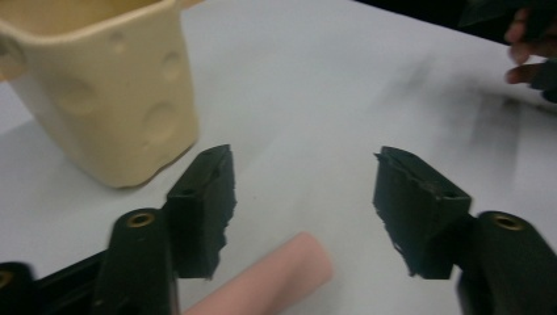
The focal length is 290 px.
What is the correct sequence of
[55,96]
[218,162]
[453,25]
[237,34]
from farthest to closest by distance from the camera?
[453,25]
[237,34]
[55,96]
[218,162]

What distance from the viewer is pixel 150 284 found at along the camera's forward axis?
51 millimetres

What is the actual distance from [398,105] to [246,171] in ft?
0.578

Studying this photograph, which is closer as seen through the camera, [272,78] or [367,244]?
[367,244]

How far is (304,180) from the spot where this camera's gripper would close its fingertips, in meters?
0.107

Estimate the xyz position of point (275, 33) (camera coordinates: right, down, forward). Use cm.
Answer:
(-0.4, -16.4, 37.5)

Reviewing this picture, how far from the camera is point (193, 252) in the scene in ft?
0.250

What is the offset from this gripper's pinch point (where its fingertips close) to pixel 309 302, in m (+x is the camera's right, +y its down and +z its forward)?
(0.008, 0.076, 0.049)

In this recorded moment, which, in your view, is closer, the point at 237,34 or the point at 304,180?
the point at 304,180

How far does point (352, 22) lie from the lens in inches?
16.27

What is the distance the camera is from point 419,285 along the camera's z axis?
174 mm

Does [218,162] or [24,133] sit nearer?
[218,162]

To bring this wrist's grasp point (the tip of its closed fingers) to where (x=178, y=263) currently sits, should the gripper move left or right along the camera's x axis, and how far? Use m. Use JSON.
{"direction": "left", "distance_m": 0.037}

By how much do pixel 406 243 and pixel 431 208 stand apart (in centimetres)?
1.7

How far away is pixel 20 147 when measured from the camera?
0.719 ft

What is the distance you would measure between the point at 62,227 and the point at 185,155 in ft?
0.301

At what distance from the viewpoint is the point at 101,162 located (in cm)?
17.3

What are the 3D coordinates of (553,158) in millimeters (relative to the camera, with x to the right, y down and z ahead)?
(250, 0, 258)

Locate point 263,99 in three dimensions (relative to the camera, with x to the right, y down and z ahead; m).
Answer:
(-0.015, -0.058, 0.282)

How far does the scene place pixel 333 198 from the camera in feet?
0.690

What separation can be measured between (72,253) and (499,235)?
0.678ft

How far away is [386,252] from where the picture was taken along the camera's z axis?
186 millimetres

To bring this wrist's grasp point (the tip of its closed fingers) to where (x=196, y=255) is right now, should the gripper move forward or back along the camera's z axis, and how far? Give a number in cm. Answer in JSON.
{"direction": "back", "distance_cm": 3.7}

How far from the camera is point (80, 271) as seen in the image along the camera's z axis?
63mm

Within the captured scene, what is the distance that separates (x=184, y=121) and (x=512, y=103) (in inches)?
13.52

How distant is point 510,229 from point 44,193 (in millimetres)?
251

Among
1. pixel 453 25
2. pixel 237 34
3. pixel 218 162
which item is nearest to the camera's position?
pixel 218 162
